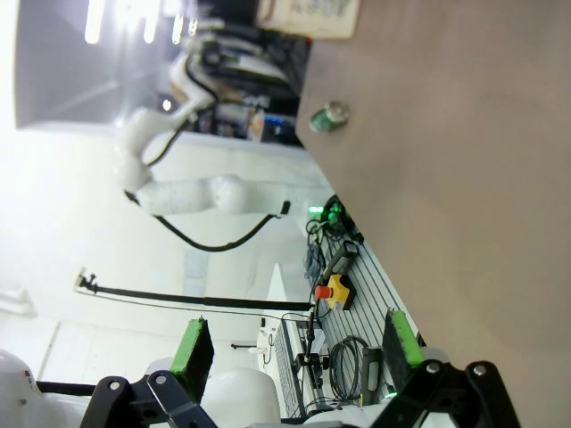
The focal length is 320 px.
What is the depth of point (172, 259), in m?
2.119
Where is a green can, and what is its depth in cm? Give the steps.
Location: (330, 118)
Endpoints: (322, 107), (336, 127)
Size in pixels = sqrt((336 - 322)^2 + (127 - 107)^2) = 24 px
Physical size: about 5.6 cm
Distance from the camera = focal length * physical size / size in pixels = 320 * 5.6 / 24 = 74.7 cm
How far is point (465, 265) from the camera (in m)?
0.315
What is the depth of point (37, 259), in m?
1.899
